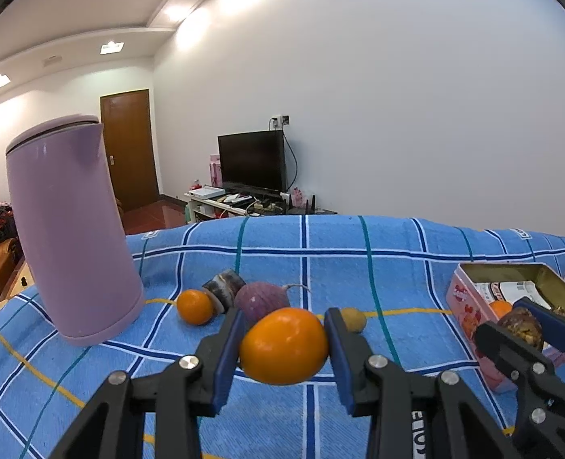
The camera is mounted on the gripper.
Which is nearer in depth, point (326, 98) or point (183, 70)? Answer in a sentence.
It looks like point (326, 98) is nearer.

From where this photo was taken, how far away is point (418, 143)? Use centimetres. Tell me briefly.
Depth: 111.2 centimetres.

please estimate depth for point (277, 262)
Use centimetres. Tell me briefly.
Depth: 28.8 centimetres.

Work out how far point (285, 112) is from the camera's viewpoint. Use centimetres. Answer in a sentence.
Its depth is about 167.4 centimetres.

Between point (142, 256) and point (428, 210), how much farther out is the latter? Use centimetres. Tell me briefly.
Around 85.2 centimetres deeper.

